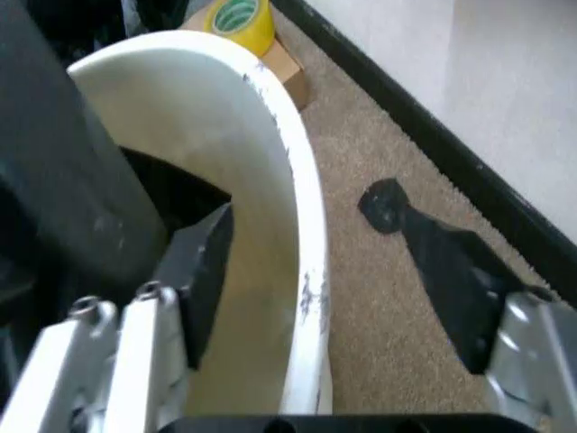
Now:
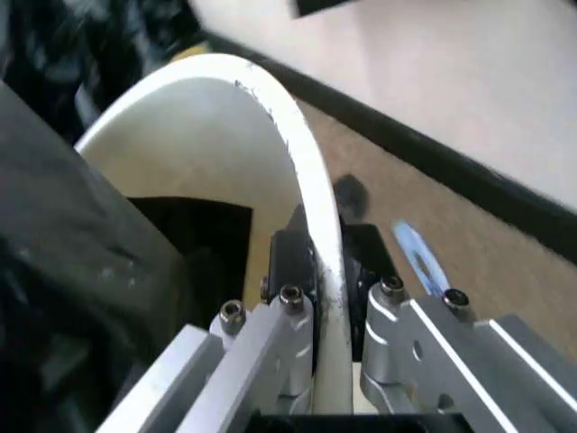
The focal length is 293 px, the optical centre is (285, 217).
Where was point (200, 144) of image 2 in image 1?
hidden
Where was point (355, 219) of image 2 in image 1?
[392, 228]
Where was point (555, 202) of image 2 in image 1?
out of view
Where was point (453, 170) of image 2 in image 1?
[513, 216]
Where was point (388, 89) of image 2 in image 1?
[461, 105]
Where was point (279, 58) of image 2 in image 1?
[342, 30]
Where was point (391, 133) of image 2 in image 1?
[451, 152]
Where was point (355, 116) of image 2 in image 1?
[414, 121]
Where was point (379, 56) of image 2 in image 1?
[463, 65]
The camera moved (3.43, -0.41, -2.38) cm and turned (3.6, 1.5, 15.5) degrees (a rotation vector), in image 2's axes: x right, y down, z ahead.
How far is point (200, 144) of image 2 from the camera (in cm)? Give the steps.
Match in image 1: hidden, so can't triangulate
Depth by eye ≈ 18.9 cm
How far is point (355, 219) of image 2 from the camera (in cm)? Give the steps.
Match in image 1: (392, 228)
Lens distortion: small
Without the rotation = (392, 228) rotated by (-3.6, -1.5, -15.5) degrees = (385, 218)
Disparity in x = 385 - 355 = 30 px
Pixels from centre = 385 - 285 = 100 px
Depth = (focal length × move right - pixels from centre × move ahead) / disparity = (293 × 3.43 - 100 × (-2.38)) / 30 = (1004.99 - (-238)) / 30 = 1242.99 / 30 = 41.4 cm
